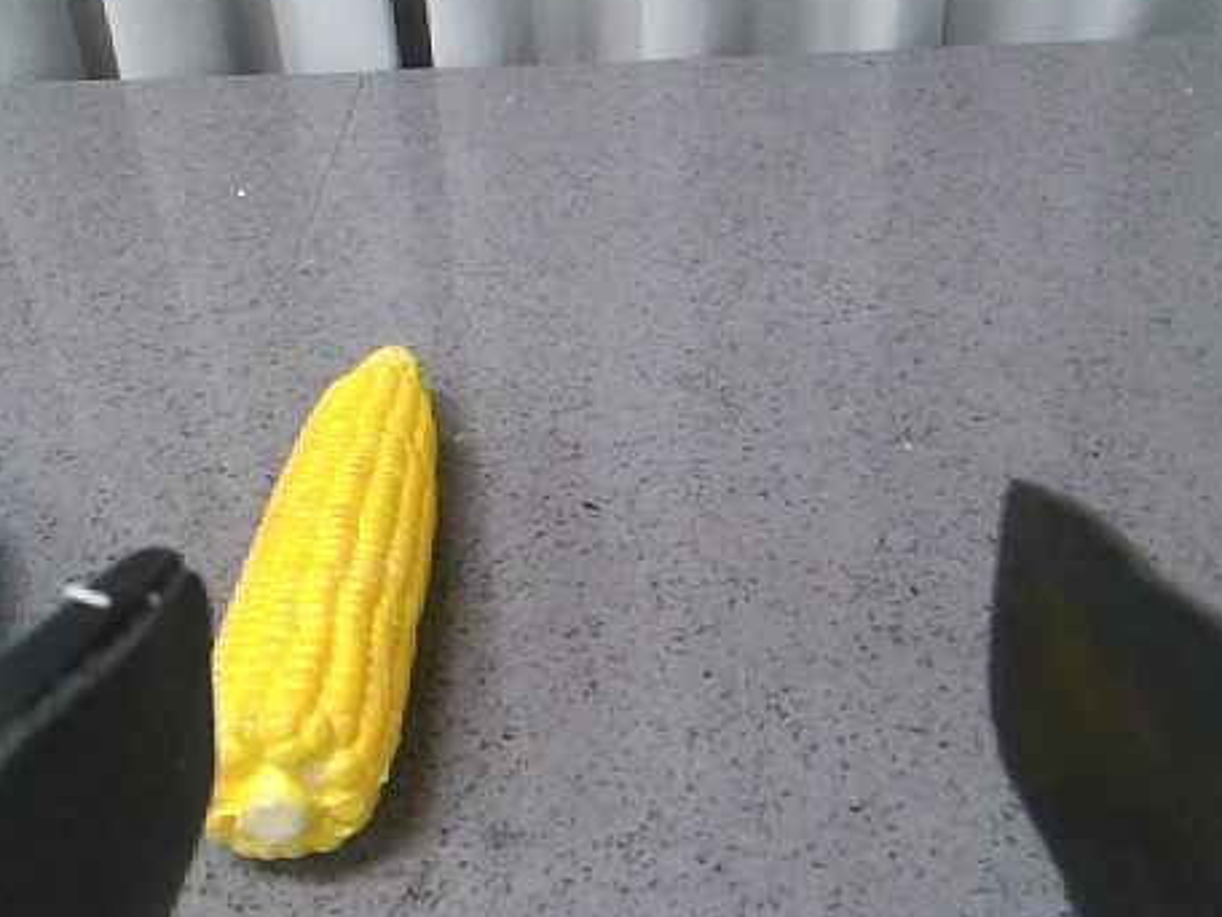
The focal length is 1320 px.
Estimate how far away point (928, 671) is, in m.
0.350
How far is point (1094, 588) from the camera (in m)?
0.098
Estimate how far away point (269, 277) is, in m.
0.535
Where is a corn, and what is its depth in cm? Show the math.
Pixel: (314, 644)
Edge pixels: (239, 586), (416, 617)
Size in pixels = √((416 − 239)² + (617 − 586)²) = 180 px
Actual size ≈ 4.4 cm
Distance = focal length × actual size ÷ size in pixels = 1320 × 4.4 ÷ 180 = 32.3 cm
